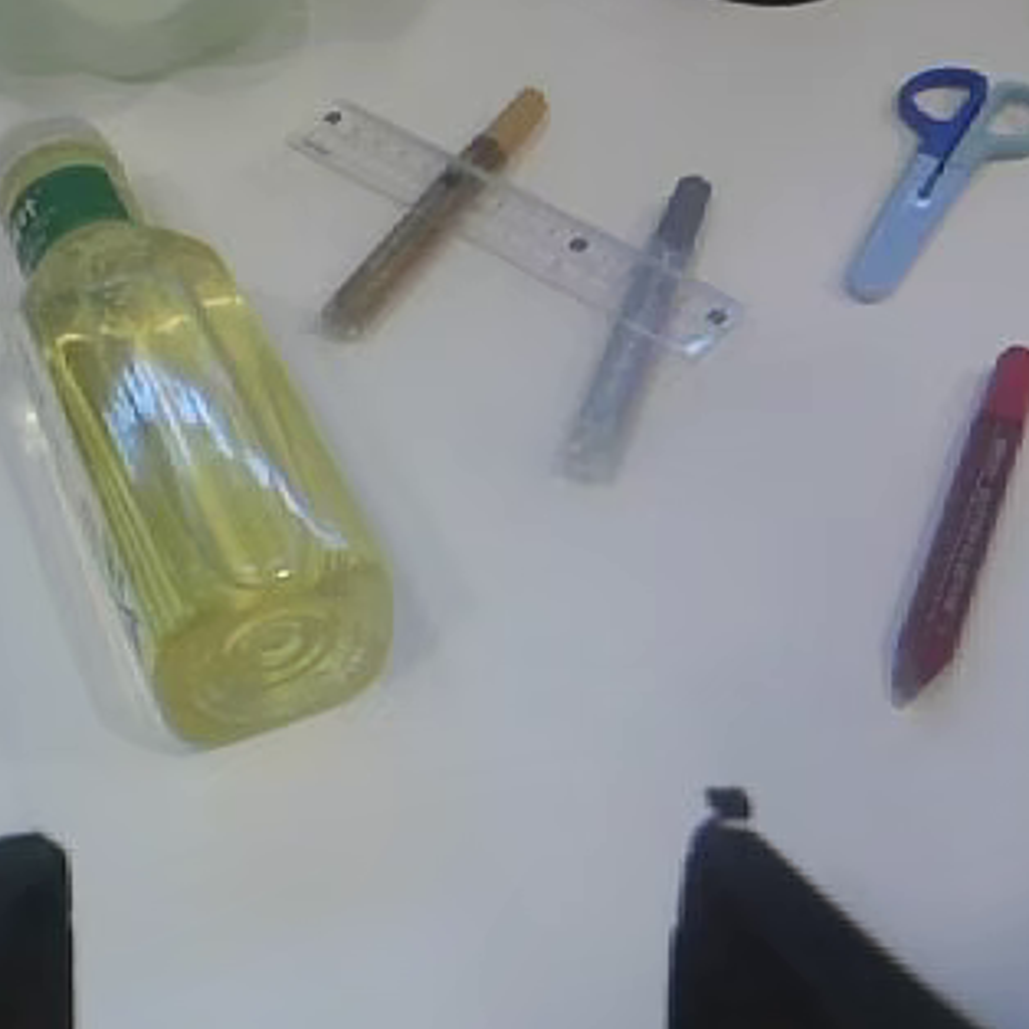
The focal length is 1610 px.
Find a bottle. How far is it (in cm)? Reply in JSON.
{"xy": [234, 552], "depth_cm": 37.0}
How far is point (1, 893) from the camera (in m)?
0.105
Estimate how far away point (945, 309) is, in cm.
50.0
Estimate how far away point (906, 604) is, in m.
0.429
